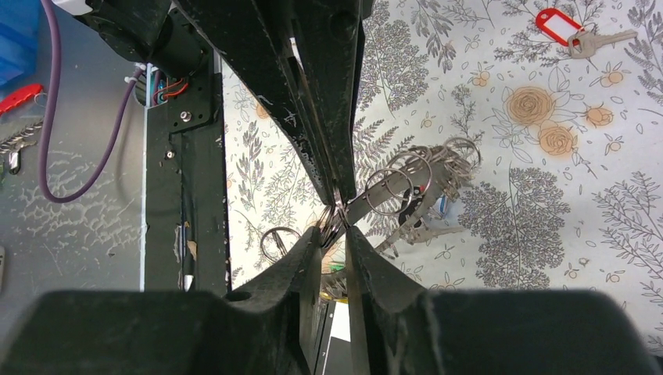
* **the red-tagged key located at x=559, y=23 left or right of hand:** Right.
* **camera-to-red-tagged key located at x=559, y=23 distance:** 319 mm.
